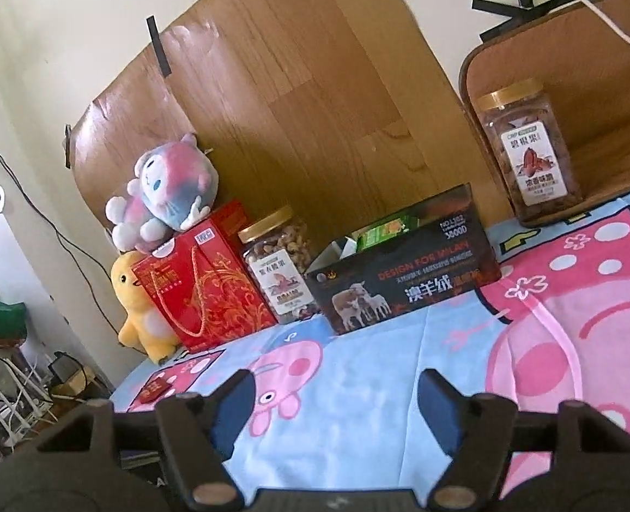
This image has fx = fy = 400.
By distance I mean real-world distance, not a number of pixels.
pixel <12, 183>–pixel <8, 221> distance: 99 mm
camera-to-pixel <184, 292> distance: 649 mm
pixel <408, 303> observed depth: 424 mm
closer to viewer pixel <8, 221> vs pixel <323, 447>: Pixel <323, 447>
